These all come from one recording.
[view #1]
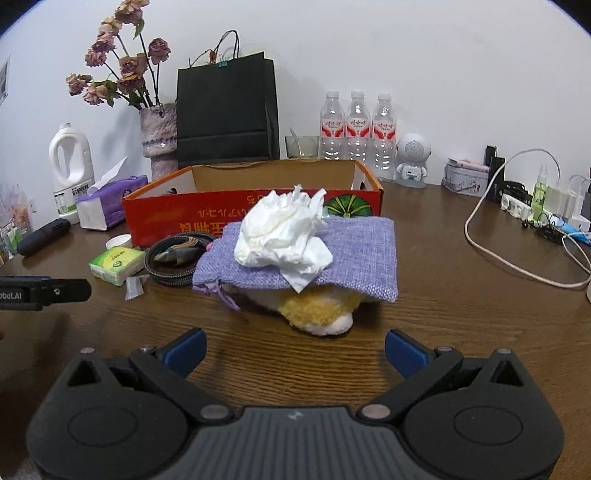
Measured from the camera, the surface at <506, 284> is 0.240 metres away.
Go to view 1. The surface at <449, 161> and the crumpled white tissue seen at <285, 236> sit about 0.638 metres from each other.
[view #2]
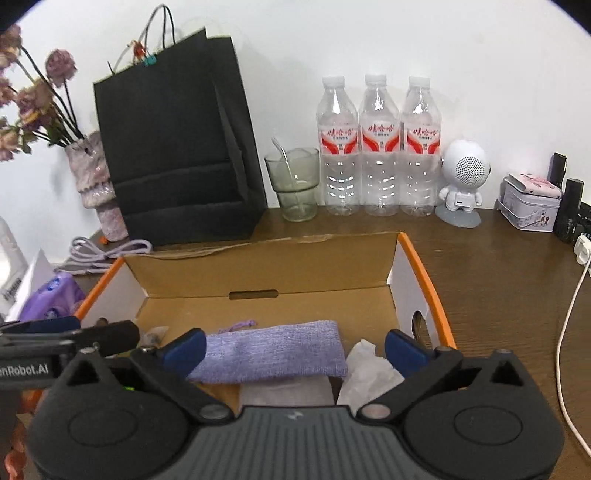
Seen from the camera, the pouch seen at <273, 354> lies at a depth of 0.199 metres.
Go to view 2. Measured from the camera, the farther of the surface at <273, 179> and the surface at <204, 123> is the surface at <273, 179>.
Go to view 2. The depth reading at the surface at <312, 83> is 0.366 metres.
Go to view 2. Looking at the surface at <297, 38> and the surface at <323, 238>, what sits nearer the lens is the surface at <323, 238>.
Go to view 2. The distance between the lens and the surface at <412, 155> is 0.359 metres.
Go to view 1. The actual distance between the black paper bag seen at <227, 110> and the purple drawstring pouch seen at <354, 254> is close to 0.580 metres.
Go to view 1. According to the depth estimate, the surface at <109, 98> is 0.522 metres from the camera.
